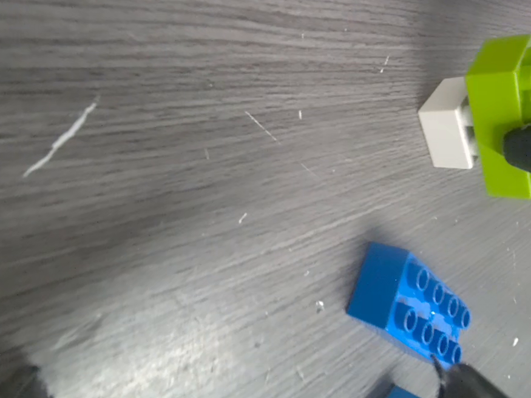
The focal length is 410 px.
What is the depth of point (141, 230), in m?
0.111
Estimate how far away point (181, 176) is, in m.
0.118
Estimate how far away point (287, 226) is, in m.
0.145
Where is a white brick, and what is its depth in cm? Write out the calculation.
Location: (445, 131)
Endpoints: (438, 84), (455, 168)
Apparent size = sqrt((455 - 438)^2 + (168 - 84)^2) = 86 px
True size ≈ 4.0 cm
Distance = focal length * true size / apparent size = 410 * 4.0 / 86 = 19.1 cm
